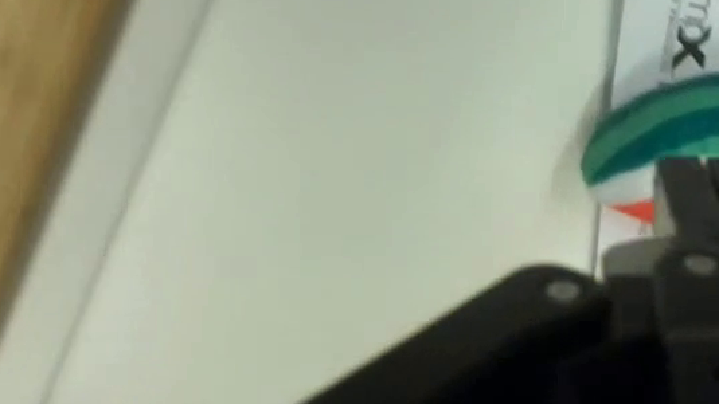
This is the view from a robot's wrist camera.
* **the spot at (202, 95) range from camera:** 27 centimeters
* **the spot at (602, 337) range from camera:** 12 centimeters
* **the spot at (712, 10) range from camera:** 25 centimeters
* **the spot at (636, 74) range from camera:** 26 centimeters
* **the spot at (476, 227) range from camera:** 29 centimeters
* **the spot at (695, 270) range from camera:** 12 centimeters
